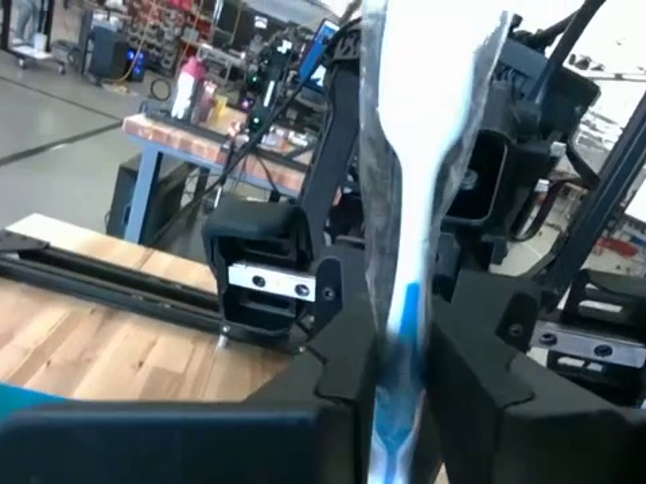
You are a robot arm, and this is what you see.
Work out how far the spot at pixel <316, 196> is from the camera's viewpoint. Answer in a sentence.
Along the camera's viewing axis, the spot at pixel <316, 196> is 561 millimeters out.
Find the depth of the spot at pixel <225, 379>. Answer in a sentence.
Measured from the camera, the spot at pixel <225, 379> is 540 millimeters away.
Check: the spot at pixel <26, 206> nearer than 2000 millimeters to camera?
no
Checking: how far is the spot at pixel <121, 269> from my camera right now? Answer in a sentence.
The estimated depth of the spot at pixel <121, 269> from the camera is 648 millimeters.
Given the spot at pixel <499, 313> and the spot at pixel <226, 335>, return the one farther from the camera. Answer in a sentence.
Given the spot at pixel <499, 313> and the spot at pixel <226, 335>, the farther one from the lens is the spot at pixel <226, 335>.
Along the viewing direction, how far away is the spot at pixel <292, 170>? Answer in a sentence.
The spot at pixel <292, 170> has a depth from the camera of 1652 millimeters.
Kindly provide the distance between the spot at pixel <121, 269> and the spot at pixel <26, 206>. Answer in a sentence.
The real-world distance between the spot at pixel <121, 269> and the spot at pixel <26, 206> is approximately 2215 millimeters.
